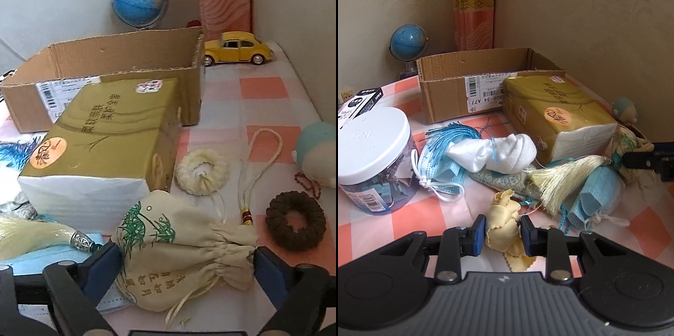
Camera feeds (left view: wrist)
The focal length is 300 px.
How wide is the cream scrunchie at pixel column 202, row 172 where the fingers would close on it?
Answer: 4.3 centimetres
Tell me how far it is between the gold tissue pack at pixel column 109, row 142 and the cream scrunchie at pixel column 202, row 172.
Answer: 8.3 centimetres
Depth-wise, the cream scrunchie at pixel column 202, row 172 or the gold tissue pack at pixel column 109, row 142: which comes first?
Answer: The gold tissue pack
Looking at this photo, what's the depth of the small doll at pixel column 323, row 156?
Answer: 20.5 centimetres
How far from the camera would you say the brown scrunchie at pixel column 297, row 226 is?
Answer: 20.0 centimetres
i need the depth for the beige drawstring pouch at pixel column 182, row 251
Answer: 12.7 centimetres
